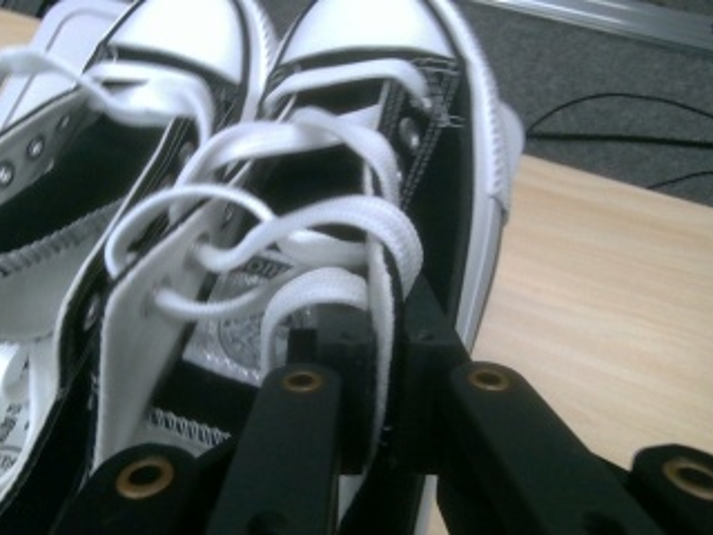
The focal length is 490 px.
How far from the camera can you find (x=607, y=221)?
36.8 centimetres

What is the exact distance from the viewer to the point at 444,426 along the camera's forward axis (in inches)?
2.93

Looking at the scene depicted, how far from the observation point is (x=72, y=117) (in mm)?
170

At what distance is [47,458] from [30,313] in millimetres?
46

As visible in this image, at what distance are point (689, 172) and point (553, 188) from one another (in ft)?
3.13

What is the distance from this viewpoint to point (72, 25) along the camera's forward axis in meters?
0.40

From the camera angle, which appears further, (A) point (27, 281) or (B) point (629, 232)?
(B) point (629, 232)

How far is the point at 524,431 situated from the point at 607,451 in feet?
1.07

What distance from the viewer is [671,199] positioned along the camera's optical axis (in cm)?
37.1

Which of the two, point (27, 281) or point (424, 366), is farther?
point (27, 281)

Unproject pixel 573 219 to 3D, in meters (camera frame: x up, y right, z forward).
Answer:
(0.035, 0.159, 0.369)

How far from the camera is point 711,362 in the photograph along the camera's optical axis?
13.65 inches

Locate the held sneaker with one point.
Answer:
(448, 143)

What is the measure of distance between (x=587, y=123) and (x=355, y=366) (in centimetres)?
123.2

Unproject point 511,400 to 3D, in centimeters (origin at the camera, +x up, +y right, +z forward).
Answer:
(-1.8, 2.1, 6.9)

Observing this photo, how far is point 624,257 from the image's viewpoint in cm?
36.2

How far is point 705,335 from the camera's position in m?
0.35

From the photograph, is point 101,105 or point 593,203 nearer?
point 101,105
